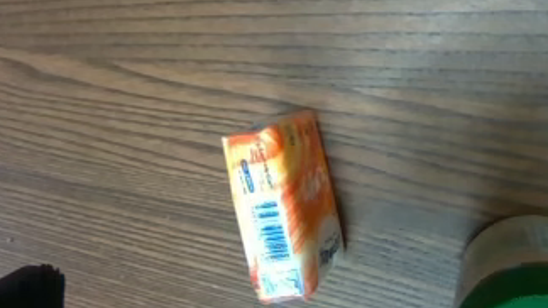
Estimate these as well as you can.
What's the along-axis gap between the gripper tips and the orange pack at column 276, row 163? Give it in centimeters. Digits only.
12.1
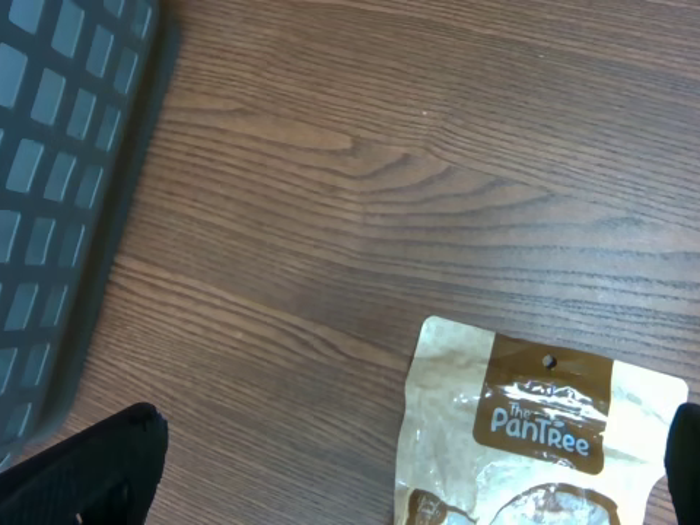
What's the along-axis gap between the gripper tips and the packet at column 534, row 430? Give it in centimeters. Digits only.
12.6
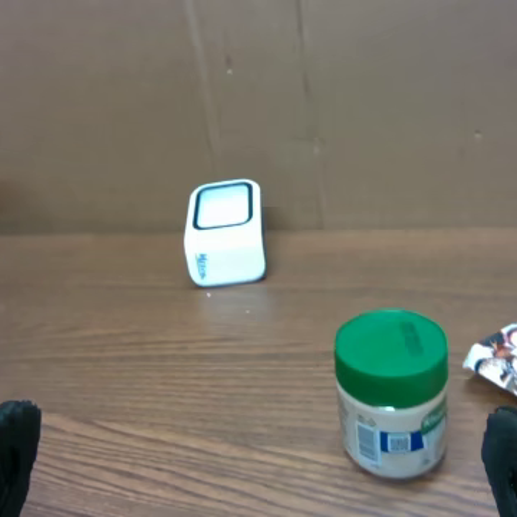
What's the along-axis gap between the gripper tips and the white barcode label at column 368, row 443? Give it in centimeters. Digits only.
13.2
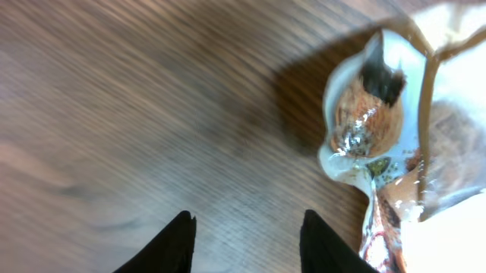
What's the along-axis gap between the gripper tips and the packet at column 402, row 150? Give it in centimeters. Digits only.
1.3
